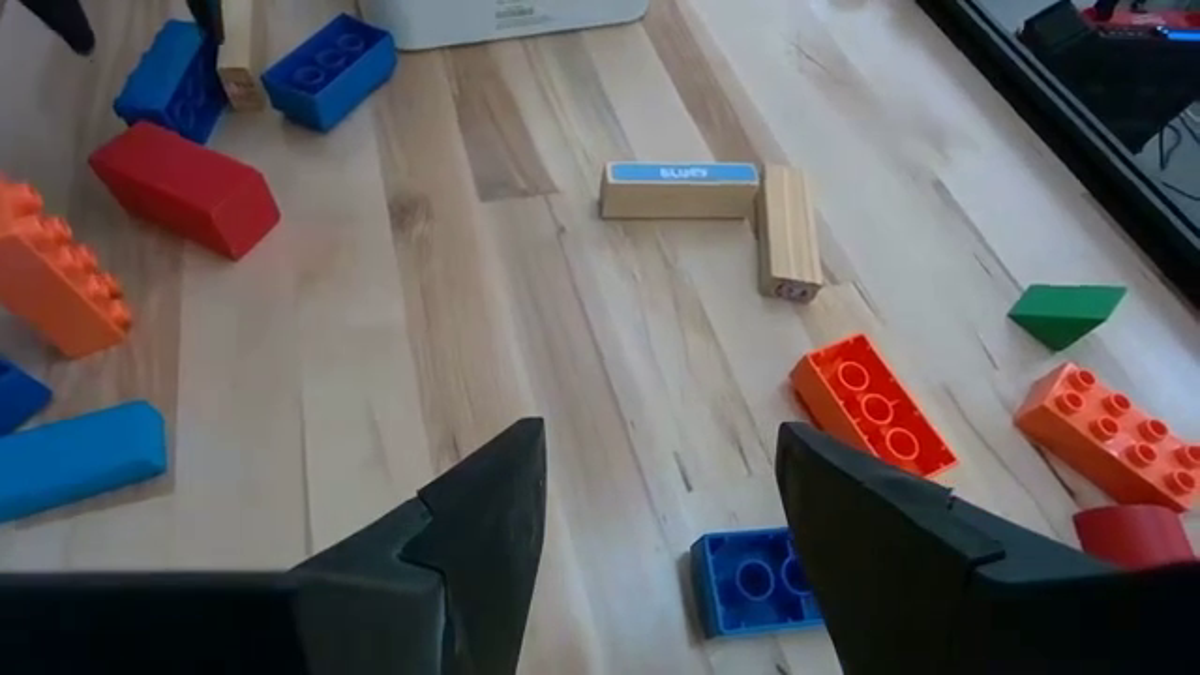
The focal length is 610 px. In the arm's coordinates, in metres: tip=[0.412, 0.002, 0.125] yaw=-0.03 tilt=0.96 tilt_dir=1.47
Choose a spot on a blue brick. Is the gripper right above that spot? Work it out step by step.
Blue brick: at (750, 572)
Going straight down, the gripper lands at: (604, 595)
Offset right in the image ≈ 0.047 m
Offset up in the image ≈ 0.004 m
Image right, in the arm's axes = (cos(yaw), sin(yaw)) = (cos(-0.03), sin(-0.03)) = (1.000, -0.030)
Image up, in the arm's axes = (-sin(yaw), cos(yaw)) = (0.030, 1.000)
Move = offset right × image right + offset up × image up = 0.047 × (1.000, -0.030) + 0.004 × (0.030, 1.000) = (0.047, 0.003) m
Target = tip + move = (0.412, 0.002) + (0.047, 0.003) = (0.459, 0.005) m
Length of the move = √(0.047² + 0.003²) = 0.047 m
Lined up (within 0.02 m)? 0.047 ≥ 0.02, so no
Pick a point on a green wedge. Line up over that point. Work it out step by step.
Green wedge: at (1065, 310)
Going straight down, the gripper lands at: (604, 595)
Offset right in the image ≈ 0.216 m
Offset up in the image ≈ 0.129 m
Image right, in the arm's axes = (cos(yaw), sin(yaw)) = (cos(-0.03), sin(-0.03)) = (1.000, -0.030)
Image up, in the arm's axes = (-sin(yaw), cos(yaw)) = (0.030, 1.000)
Move = offset right × image right + offset up × image up = 0.216 × (1.000, -0.030) + 0.129 × (0.030, 1.000) = (0.220, 0.123) m
Target = tip + move = (0.412, 0.002) + (0.220, 0.123) = (0.632, 0.125) m
Length of the move = √(0.220² + 0.123²) = 0.252 m
Lined up before moving (within 0.02 m)? 0.252 ≥ 0.02, so no
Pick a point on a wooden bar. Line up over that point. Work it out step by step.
Wooden bar: at (788, 229)
Going straight down, the gripper lands at: (604, 595)
Offset right in the image ≈ 0.085 m
Offset up in the image ≈ 0.165 m
Image right, in the arm's axes = (cos(yaw), sin(yaw)) = (cos(-0.03), sin(-0.03)) = (1.000, -0.030)
Image up, in the arm's axes = (-sin(yaw), cos(yaw)) = (0.030, 1.000)
Move = offset right × image right + offset up × image up = 0.085 × (1.000, -0.030) + 0.165 × (0.030, 1.000) = (0.090, 0.162) m
Target = tip + move = (0.412, 0.002) + (0.090, 0.162) = (0.502, 0.164) m
Length of the move = √(0.090² + 0.162²) = 0.185 m
Lined up before moving (within 0.02 m)? 0.185 ≥ 0.02, so no
